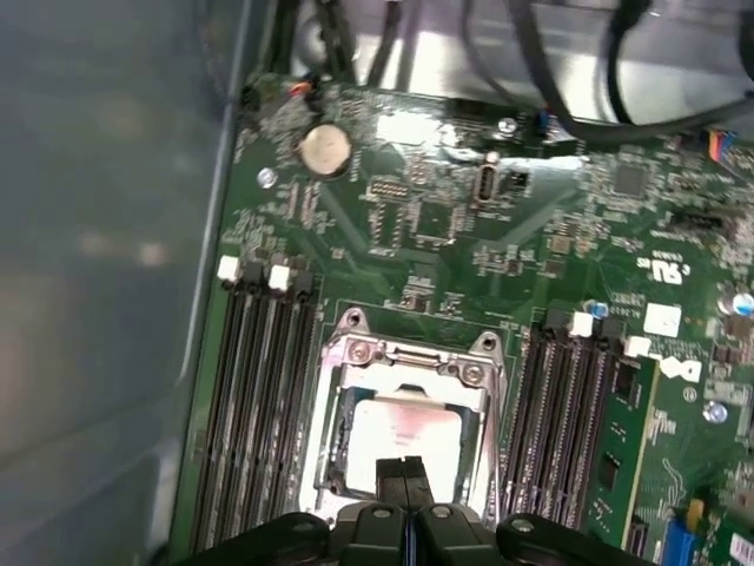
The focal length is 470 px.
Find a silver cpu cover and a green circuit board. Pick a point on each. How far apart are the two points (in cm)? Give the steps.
Silver cpu cover: pixel (394, 397), depth ≈ 18.7 cm
Green circuit board: pixel (640, 230), depth ≈ 18.6 cm
Difference across the image ≈ 11.9 cm
Depth difference = 18.7 - 18.6 = 0.1 cm
Straight-line distance = √(difference across the image² + depth difference²) = √(11.9² + 0.1²) = 11.9 cm
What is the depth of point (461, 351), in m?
0.189
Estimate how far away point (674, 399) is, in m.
0.185
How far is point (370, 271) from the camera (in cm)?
19.4
